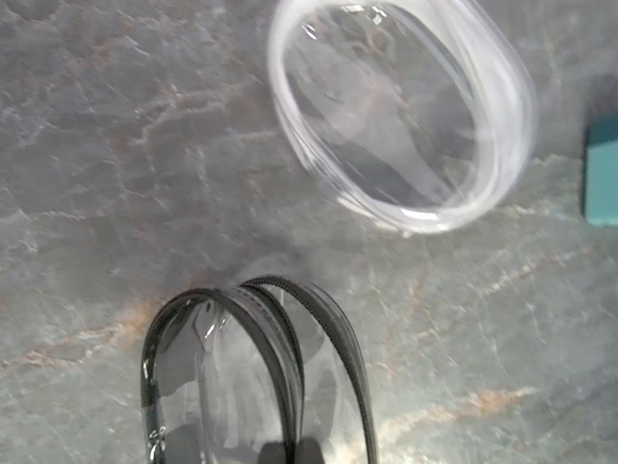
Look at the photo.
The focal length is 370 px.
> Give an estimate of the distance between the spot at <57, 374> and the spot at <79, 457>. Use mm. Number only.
36
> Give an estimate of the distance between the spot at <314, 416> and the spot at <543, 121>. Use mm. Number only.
165
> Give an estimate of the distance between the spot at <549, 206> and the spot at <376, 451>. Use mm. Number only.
133
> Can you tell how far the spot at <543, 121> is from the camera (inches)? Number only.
7.3
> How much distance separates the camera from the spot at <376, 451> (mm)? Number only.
169
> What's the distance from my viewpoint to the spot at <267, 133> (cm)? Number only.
16.8
